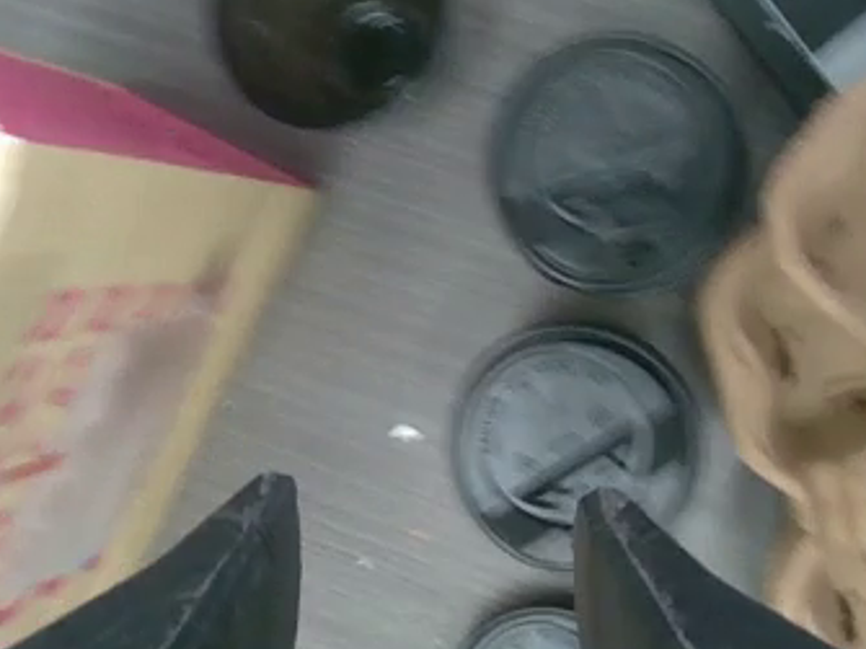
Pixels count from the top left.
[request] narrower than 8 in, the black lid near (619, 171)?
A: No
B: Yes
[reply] B
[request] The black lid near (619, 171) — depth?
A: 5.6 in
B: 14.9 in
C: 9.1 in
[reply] B
